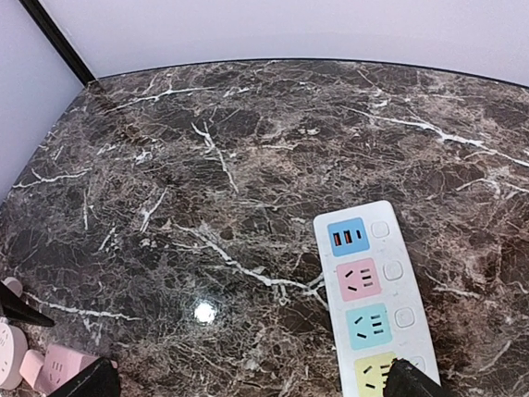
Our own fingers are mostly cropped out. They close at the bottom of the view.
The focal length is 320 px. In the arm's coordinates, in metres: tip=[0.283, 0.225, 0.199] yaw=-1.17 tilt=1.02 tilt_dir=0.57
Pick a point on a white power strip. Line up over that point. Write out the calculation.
White power strip: pixel (378, 319)
Spot straight below the gripper: (313, 389)
Offset right in the image ≈ 0.060 m
Offset up in the image ≈ 0.050 m
Image right, in the arm's axes = (cos(yaw), sin(yaw)) = (cos(-1.17), sin(-1.17)) = (0.390, -0.921)
Image up, in the arm's axes = (-sin(yaw), cos(yaw)) = (0.921, 0.390)
Move = offset right × image right + offset up × image up = 0.060 × (0.390, -0.921) + 0.050 × (0.921, 0.390) = (0.069, -0.036) m
Target = tip + move = (0.283, 0.225) + (0.069, -0.036) = (0.352, 0.189) m
Distance to move = √(0.069² + (-0.036)²) = 0.078 m
Already lined up (within 0.02 m)? 0.078 ≥ 0.02, so no
